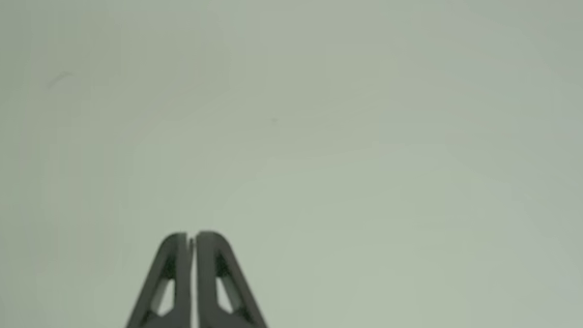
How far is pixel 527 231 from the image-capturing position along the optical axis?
72.0cm

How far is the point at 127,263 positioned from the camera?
0.64 meters

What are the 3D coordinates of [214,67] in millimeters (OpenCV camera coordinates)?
(-83, -104, 550)

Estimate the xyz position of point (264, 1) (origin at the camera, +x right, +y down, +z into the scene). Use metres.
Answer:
(-0.029, -0.164, 0.531)

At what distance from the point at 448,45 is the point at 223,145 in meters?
0.26

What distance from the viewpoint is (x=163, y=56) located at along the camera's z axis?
53.3cm

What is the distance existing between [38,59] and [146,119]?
132mm

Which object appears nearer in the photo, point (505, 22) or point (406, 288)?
point (505, 22)

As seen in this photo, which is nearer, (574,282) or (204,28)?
(204,28)

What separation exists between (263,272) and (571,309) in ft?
1.46

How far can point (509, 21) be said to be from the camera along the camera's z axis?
590mm

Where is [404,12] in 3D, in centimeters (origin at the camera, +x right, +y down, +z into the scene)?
(11.0, -15.3, 56.6)

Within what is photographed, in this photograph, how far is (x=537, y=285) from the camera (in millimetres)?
763

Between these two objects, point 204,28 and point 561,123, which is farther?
point 561,123

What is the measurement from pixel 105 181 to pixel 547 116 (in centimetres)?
51.5

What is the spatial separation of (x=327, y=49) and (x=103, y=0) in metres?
0.24

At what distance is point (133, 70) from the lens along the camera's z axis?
53.4 centimetres

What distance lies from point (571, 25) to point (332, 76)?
9.76 inches

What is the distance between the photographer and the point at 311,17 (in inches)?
21.61

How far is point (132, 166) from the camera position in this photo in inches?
22.88

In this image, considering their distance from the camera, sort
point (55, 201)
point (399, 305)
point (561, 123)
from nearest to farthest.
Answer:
1. point (55, 201)
2. point (561, 123)
3. point (399, 305)

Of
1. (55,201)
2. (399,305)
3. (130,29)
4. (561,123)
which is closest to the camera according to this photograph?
(130,29)

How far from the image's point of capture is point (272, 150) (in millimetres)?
608
